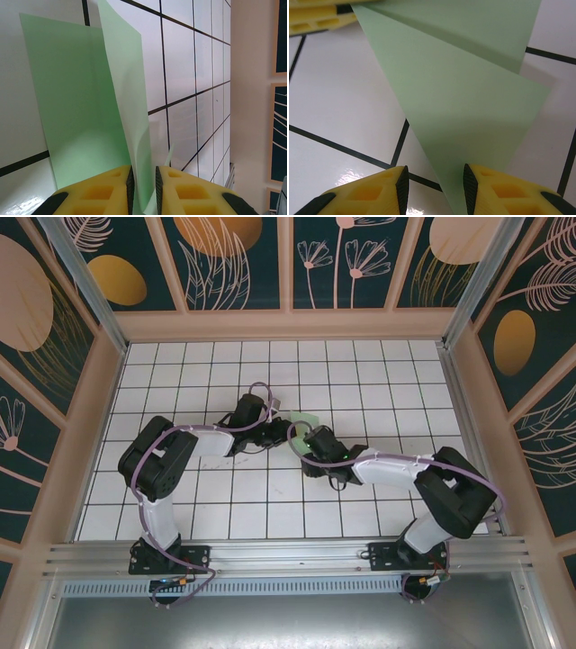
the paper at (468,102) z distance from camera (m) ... 0.112
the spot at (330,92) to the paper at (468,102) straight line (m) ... 0.099
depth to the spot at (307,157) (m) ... 0.127
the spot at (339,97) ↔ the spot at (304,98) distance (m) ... 0.029
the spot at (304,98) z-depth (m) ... 0.132
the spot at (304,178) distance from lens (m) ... 0.126
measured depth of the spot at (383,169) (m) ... 0.118
